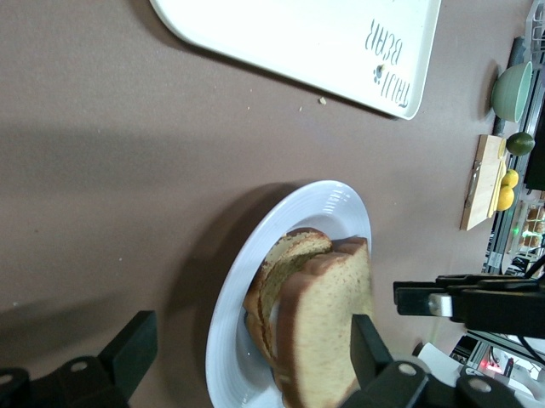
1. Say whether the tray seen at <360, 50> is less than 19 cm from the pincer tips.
no
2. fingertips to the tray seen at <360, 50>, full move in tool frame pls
right by 9.3 cm / up by 20.0 cm / forward by 17.2 cm
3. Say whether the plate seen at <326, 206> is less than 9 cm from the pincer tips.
no
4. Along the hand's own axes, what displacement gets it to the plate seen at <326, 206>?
right by 5.3 cm / up by 5.3 cm / forward by 12.0 cm
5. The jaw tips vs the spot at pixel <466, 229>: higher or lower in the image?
lower
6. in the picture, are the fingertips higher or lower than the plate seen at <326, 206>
lower
